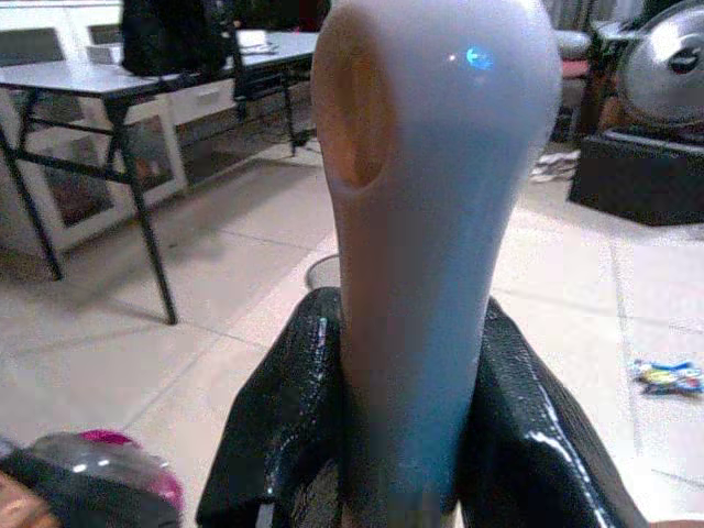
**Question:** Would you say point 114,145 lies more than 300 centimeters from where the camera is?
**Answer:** Nope

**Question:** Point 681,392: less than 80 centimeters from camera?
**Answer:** Nope

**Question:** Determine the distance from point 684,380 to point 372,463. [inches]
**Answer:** 53.1 inches

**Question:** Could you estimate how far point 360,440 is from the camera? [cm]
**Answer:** 6.3 centimeters

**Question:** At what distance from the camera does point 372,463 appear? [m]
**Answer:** 0.064 meters

